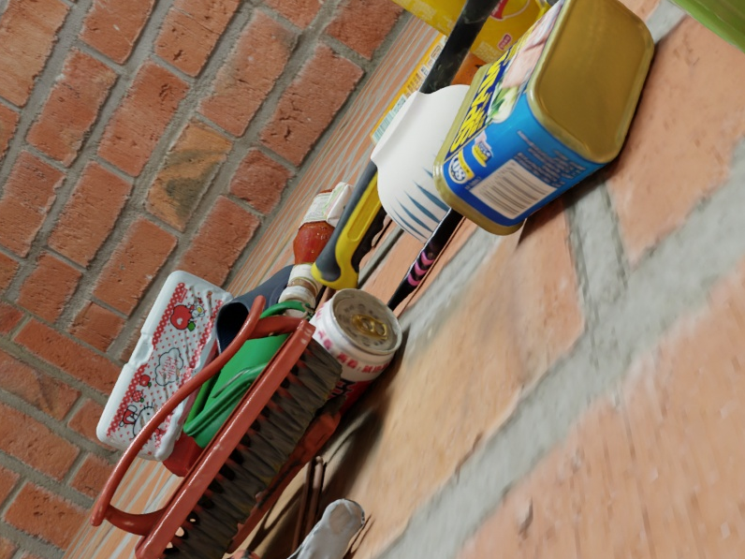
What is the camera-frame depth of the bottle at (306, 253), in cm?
90.1
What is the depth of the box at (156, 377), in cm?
94.4
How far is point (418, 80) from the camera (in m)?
0.771
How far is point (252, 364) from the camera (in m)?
0.687
